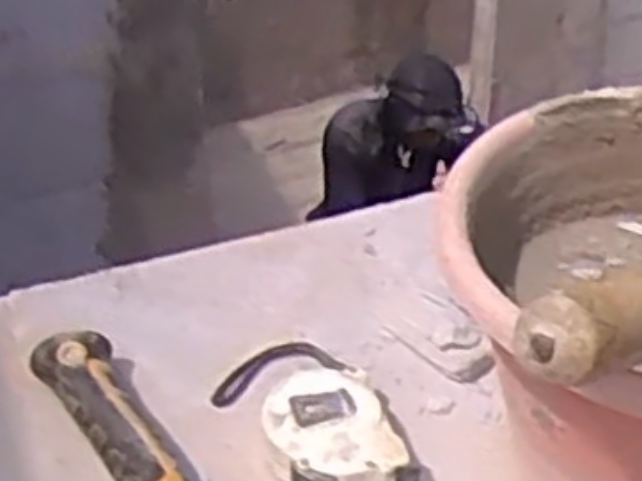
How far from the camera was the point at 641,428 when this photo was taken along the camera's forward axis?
0.485 m

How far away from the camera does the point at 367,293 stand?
0.719 meters

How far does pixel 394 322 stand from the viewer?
27.62 inches

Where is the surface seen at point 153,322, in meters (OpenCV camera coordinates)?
(-0.104, 0.050, 0.706)

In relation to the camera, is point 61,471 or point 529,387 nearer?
point 529,387

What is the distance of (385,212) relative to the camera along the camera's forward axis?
30.54 inches

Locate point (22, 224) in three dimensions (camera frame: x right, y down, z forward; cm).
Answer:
(-44.8, -2.3, 169.6)

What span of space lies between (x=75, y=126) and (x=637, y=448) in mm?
1415

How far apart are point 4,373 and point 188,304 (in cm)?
12.1

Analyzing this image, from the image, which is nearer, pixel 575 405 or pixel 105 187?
pixel 575 405

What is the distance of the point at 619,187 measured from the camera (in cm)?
62.9

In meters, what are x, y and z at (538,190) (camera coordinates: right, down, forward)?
(0.115, -0.027, 0.610)

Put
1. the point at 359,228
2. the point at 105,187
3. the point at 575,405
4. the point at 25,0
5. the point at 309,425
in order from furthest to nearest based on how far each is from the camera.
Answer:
the point at 105,187
the point at 25,0
the point at 359,228
the point at 309,425
the point at 575,405

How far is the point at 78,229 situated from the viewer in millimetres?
1842

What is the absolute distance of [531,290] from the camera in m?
0.598

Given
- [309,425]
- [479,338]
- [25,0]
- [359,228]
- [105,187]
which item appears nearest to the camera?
[309,425]

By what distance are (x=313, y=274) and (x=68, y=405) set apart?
18.6 cm

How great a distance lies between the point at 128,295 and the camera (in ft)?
2.357

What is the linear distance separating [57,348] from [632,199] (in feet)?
1.076

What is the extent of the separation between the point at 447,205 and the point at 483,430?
165 mm

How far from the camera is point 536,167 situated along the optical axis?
604 mm

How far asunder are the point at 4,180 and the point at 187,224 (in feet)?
1.736

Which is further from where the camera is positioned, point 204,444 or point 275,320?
point 275,320
